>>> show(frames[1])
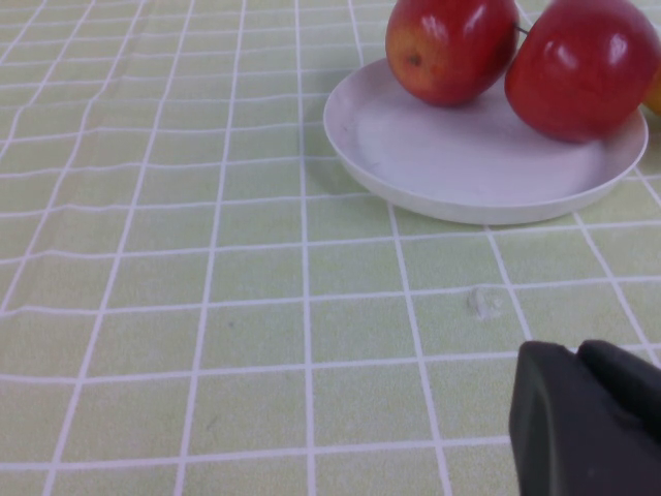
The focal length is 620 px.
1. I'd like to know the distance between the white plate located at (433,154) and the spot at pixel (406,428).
around 190 mm
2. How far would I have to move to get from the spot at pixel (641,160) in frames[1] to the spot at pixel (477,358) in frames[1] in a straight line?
around 185 mm
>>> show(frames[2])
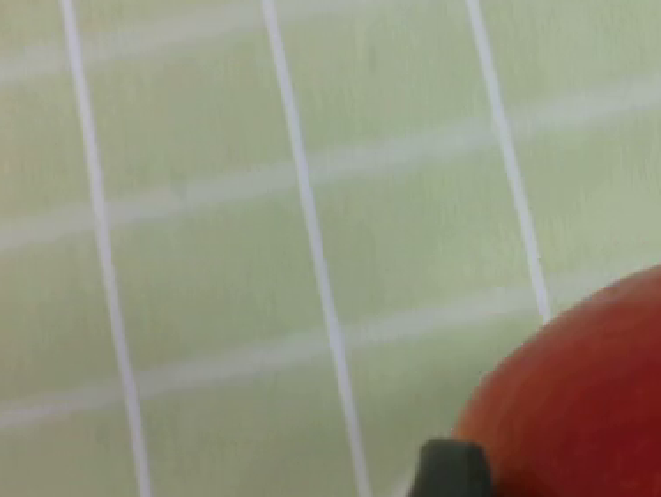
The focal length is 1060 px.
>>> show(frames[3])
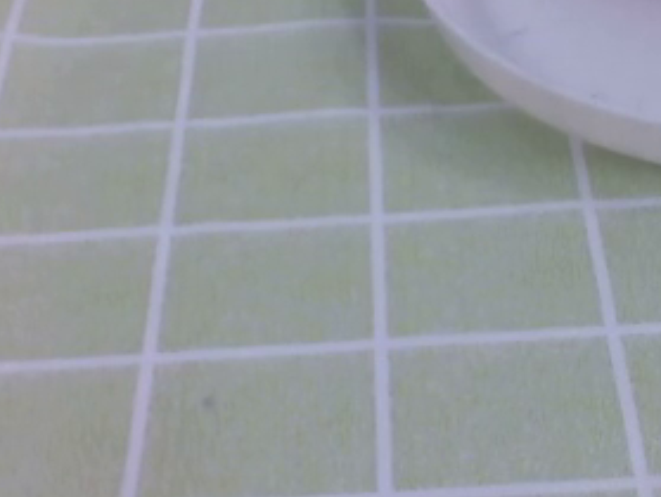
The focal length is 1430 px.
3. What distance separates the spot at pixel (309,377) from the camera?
around 291 mm
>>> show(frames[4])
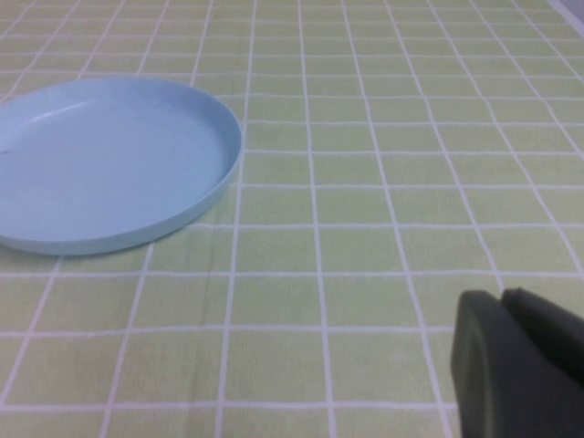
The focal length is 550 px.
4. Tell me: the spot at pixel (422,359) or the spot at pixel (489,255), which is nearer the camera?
the spot at pixel (422,359)
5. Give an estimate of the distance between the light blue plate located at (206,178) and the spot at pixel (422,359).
around 194 mm
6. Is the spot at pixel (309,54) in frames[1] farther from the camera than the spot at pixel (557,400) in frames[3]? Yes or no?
yes
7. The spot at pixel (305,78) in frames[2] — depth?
around 265 mm
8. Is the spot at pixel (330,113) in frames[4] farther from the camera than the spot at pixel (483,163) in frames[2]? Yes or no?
yes
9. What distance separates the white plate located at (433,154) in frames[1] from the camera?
around 377 mm
